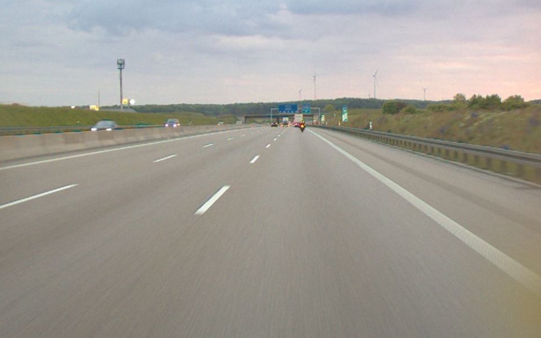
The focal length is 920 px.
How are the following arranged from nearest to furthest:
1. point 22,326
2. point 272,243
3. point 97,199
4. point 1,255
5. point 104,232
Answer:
1. point 22,326
2. point 1,255
3. point 272,243
4. point 104,232
5. point 97,199

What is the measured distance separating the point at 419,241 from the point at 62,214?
6.21m

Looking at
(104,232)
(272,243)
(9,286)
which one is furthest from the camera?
(104,232)

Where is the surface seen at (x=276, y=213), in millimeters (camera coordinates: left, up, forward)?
(-111, -691, 15100)

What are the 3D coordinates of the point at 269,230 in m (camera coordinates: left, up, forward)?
(0.01, -0.81, 12.80)

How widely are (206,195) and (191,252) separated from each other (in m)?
7.79

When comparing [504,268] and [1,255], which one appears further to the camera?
[1,255]

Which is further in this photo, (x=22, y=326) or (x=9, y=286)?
(x=9, y=286)

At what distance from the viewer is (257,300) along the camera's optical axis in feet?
26.0

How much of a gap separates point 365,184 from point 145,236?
1019 cm

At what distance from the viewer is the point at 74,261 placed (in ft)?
32.7

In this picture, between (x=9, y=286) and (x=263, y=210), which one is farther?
(x=263, y=210)

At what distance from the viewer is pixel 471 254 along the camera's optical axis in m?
10.5

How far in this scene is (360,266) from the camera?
968 cm

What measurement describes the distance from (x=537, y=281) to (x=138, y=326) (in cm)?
397

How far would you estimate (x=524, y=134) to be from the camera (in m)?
34.9

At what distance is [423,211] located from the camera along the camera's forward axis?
15456 mm

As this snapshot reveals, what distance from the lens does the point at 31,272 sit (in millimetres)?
9422

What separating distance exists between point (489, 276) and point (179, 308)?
3.32 m

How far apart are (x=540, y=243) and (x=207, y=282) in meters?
4.90

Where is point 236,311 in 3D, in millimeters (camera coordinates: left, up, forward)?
(269, -1083, 7461)

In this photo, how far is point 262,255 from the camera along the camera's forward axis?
414 inches

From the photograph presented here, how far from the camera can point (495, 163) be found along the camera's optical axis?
94.1 feet
